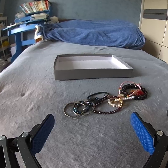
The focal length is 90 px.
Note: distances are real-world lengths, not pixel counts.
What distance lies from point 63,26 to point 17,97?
127.9 cm

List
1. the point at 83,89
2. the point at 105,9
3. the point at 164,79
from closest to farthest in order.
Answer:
1. the point at 83,89
2. the point at 164,79
3. the point at 105,9

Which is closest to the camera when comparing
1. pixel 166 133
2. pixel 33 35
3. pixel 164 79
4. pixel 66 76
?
pixel 166 133

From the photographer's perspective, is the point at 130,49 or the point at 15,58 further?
the point at 15,58

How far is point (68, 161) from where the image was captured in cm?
10.2

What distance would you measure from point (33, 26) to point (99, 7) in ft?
4.176

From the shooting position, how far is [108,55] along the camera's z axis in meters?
0.481

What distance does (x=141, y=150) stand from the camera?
10.7 cm

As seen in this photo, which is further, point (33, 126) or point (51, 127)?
point (33, 126)

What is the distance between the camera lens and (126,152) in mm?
109

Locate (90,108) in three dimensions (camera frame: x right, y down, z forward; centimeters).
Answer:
(1.5, 5.5, 20.6)

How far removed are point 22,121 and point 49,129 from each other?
0.375ft

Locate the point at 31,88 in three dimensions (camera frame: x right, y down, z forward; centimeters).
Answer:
(-16.4, 1.1, 26.2)

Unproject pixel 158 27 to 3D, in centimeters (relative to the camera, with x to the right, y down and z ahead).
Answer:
(131.7, -106.7, 107.7)

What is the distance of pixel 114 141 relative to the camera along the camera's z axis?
5.17 inches

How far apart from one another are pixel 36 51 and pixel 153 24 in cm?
200.8

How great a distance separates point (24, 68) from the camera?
1.211 feet

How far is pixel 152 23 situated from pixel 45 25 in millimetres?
1894

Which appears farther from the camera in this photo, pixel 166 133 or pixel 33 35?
pixel 33 35

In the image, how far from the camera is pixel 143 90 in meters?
0.261

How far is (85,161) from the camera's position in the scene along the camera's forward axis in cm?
10.2

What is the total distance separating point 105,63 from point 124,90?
0.239 meters

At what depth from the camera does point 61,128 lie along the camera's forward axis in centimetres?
15.7
